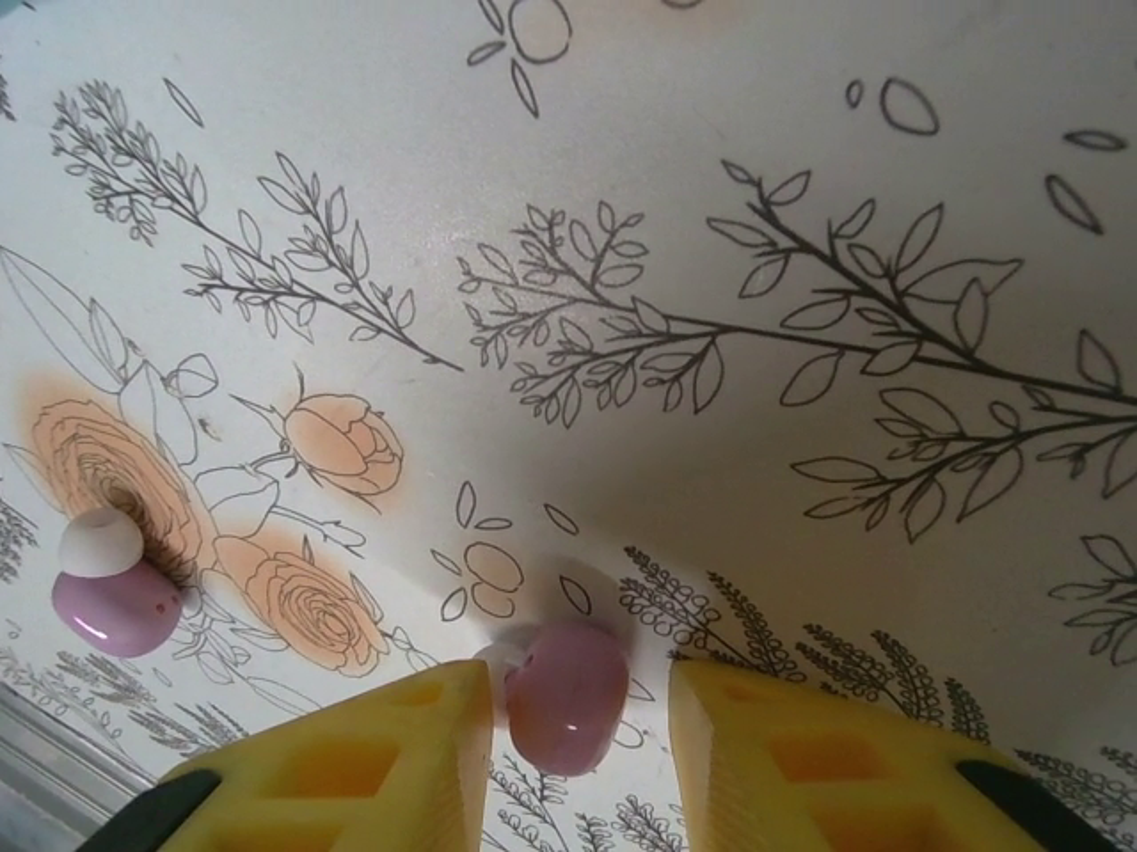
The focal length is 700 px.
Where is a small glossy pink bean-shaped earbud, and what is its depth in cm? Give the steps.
Position in the image: (112, 595)
Opposite edges: (68, 525), (149, 651)
Span in the image = √((149 - 68)² + (651 - 525)²) = 150 px
Real span ≈ 2.6 cm
Depth = focal length × real span / span in the image = 700 × 2.6 / 150 = 12.1 cm
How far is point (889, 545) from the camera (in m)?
0.07
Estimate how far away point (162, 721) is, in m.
0.16
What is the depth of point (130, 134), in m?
0.08
